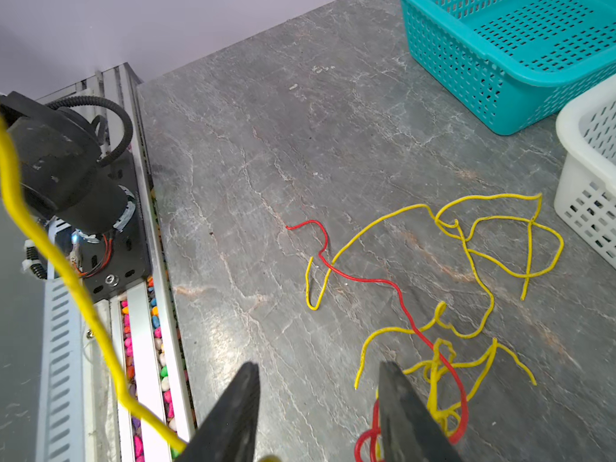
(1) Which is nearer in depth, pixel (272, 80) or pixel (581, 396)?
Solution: Pixel (581, 396)
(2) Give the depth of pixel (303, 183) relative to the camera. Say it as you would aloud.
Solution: Thirty-six centimetres
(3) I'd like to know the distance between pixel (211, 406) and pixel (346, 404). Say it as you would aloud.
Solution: Twelve centimetres
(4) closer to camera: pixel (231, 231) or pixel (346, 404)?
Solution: Pixel (346, 404)
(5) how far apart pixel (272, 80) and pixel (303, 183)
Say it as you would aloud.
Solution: Twenty centimetres
